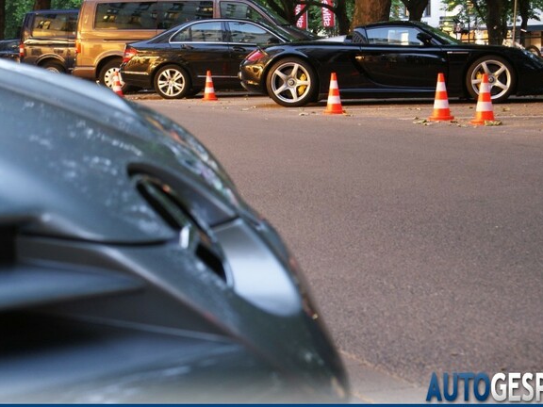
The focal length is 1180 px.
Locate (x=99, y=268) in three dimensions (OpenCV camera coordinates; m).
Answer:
(-0.22, 0.08, 1.52)

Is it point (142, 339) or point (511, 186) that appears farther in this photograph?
point (511, 186)

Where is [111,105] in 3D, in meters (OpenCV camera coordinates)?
(-0.30, -0.18, 2.22)

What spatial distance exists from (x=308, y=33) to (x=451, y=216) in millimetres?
16913

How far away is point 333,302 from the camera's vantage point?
4861 millimetres

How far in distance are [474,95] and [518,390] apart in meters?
15.2

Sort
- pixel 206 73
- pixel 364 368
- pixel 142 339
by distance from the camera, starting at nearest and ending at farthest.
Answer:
1. pixel 142 339
2. pixel 364 368
3. pixel 206 73

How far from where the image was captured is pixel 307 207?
760 centimetres

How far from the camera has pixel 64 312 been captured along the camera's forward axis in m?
1.53

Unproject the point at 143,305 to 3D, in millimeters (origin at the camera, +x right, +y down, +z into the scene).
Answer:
(-166, 133, 1532)

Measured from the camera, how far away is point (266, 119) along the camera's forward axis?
1622cm

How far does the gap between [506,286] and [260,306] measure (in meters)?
3.71

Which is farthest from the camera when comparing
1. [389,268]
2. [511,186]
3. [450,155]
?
[450,155]

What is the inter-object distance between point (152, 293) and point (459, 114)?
15422 millimetres

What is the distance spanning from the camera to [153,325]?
154 centimetres

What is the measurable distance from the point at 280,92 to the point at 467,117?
12.8 ft

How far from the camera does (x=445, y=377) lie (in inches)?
139

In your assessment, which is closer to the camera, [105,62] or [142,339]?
[142,339]

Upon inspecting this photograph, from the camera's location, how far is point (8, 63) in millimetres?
2564

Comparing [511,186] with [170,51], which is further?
[170,51]

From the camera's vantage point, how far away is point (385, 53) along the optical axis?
1853 cm

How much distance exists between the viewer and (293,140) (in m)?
12.6

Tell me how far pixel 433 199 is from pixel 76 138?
6.31m
